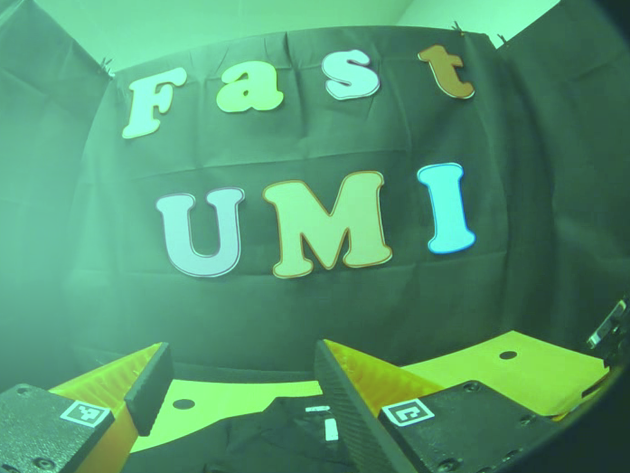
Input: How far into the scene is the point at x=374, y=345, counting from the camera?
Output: Maybe 764 mm.
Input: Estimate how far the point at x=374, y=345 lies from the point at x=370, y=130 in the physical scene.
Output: About 686 mm.
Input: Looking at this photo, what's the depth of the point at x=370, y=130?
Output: Maybe 766 mm.
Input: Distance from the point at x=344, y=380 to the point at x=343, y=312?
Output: Around 679 mm.
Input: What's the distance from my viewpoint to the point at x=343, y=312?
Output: 767 mm.
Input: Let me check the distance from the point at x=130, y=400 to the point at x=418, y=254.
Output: About 778 mm apart.
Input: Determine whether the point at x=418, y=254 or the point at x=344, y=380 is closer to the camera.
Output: The point at x=344, y=380, I think.
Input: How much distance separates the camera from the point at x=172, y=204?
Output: The point at x=172, y=204 sits about 784 mm away.
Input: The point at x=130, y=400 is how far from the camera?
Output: It's about 76 mm away.
